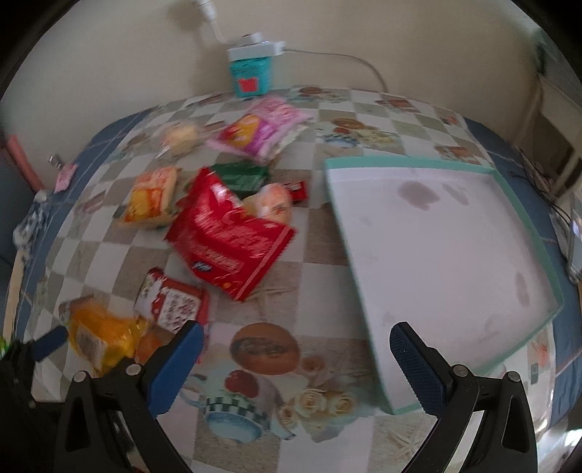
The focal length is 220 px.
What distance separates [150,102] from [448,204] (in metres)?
0.75

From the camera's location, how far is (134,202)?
18.9 cm

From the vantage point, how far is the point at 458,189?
0.761ft

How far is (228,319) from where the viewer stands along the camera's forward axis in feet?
0.55

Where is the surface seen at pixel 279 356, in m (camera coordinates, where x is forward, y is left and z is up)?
(0.153, 0.011, -0.074)

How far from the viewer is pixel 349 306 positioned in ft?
0.56

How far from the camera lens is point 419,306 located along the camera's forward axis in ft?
0.54

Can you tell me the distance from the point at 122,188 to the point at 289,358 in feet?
1.12

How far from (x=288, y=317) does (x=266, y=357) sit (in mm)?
36

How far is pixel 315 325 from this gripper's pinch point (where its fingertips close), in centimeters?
4.2

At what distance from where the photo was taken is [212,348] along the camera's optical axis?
156mm

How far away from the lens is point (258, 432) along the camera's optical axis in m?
0.12

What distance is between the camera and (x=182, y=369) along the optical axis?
7.7cm

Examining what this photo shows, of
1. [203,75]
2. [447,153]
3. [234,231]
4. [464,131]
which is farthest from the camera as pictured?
[203,75]

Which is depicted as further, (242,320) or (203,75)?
(203,75)

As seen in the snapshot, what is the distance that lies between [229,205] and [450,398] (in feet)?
0.56

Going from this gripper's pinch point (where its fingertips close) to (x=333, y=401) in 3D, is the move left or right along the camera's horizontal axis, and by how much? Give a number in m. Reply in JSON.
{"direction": "right", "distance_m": 0.027}

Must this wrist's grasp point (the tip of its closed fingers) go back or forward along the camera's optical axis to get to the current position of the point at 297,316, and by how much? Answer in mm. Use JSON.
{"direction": "forward", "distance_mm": 39}

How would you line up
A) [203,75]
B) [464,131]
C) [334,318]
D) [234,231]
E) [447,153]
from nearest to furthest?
[234,231] → [334,318] → [447,153] → [464,131] → [203,75]

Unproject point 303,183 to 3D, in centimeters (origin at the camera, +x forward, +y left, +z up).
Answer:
(21.7, -0.8, 7.3)

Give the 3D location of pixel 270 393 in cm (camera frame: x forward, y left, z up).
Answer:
(13.9, 1.8, -9.9)

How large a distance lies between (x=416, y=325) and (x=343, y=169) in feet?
0.55

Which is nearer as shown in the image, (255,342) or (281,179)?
(255,342)

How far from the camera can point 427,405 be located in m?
0.06

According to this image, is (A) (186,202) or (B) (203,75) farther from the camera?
(B) (203,75)

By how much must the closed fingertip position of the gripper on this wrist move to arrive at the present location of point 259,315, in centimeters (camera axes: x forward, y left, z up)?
(4.0, 2.8, -0.9)

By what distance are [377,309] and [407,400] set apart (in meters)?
0.08
